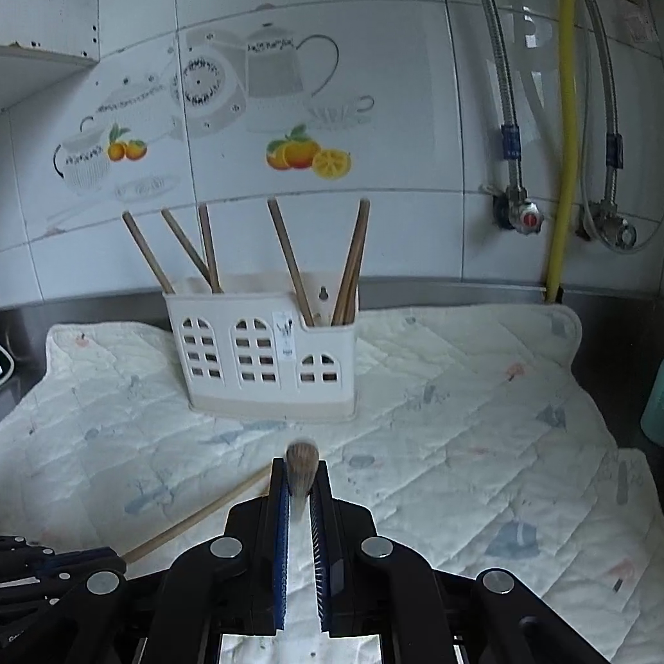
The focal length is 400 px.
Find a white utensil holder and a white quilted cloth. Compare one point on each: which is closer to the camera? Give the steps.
White utensil holder: pixel (250, 354), depth ~ 39.4 cm
White quilted cloth: pixel (474, 447), depth ~ 35.0 cm
Comparison: 35.0 < 39.4
Closer to the camera: white quilted cloth
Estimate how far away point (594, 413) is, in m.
0.36
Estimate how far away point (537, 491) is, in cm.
28.4
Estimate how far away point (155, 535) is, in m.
0.29
